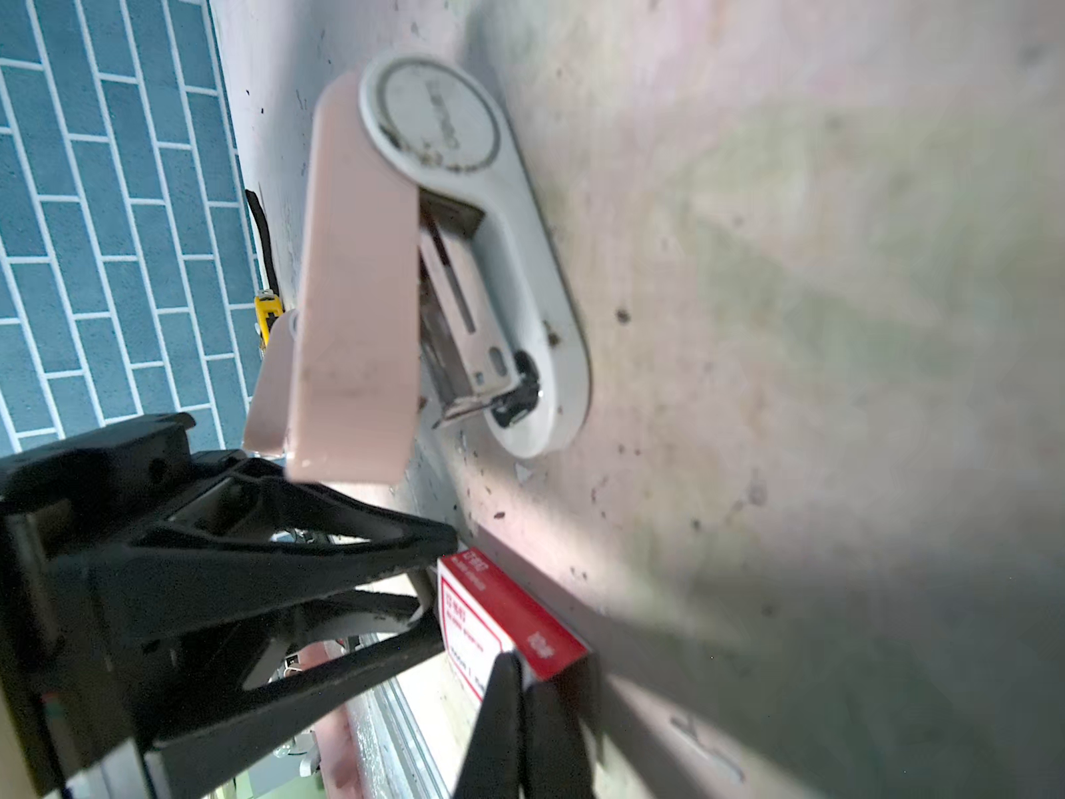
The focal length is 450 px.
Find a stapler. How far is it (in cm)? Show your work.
Pixel: (432, 278)
Edges: (303, 255), (574, 315)
Size in the image = √((574 - 303)² + (315 - 255)²) = 278 px
Real size ≈ 4.1 cm
Distance = focal length × real size / size in the image = 450 × 4.1 / 278 = 6.6 cm
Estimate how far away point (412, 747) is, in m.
0.271
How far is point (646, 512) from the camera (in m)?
0.070
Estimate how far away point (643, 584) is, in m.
0.074
